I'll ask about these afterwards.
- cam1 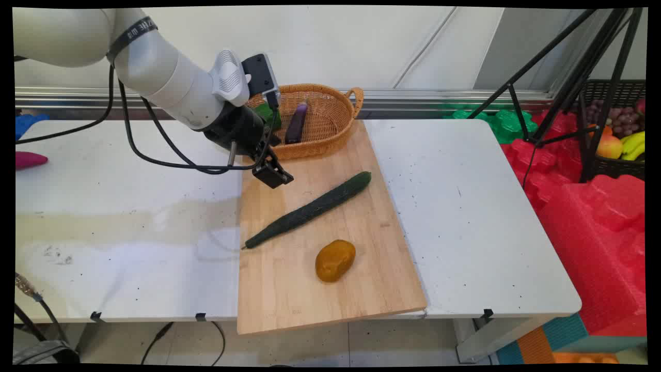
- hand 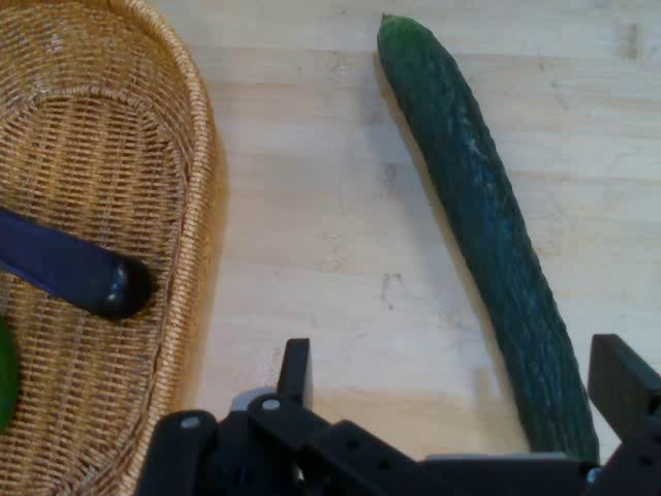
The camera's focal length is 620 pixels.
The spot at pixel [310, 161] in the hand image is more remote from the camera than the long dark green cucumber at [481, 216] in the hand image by 71mm.
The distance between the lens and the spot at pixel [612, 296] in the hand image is 343mm.
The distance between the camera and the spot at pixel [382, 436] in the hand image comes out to 352mm.
